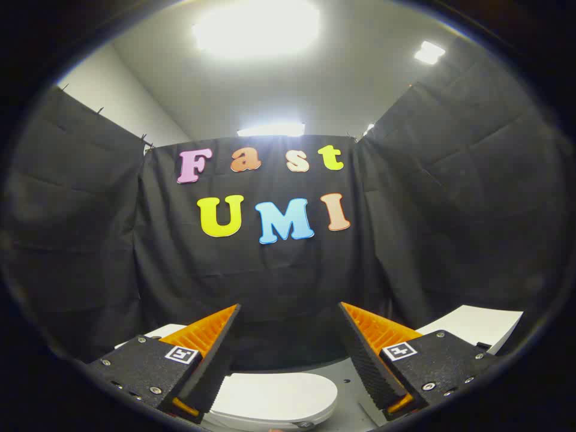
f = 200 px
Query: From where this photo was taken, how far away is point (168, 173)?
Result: 134.0 cm.
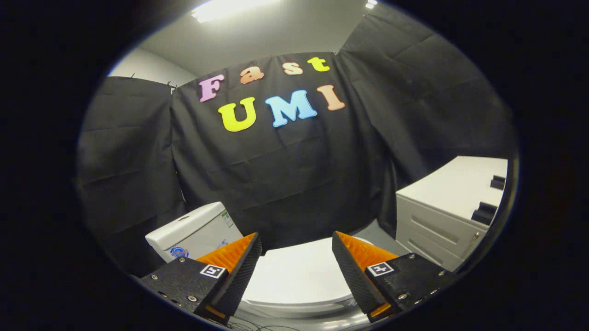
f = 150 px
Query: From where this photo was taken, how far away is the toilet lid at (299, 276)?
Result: 31.9 cm.
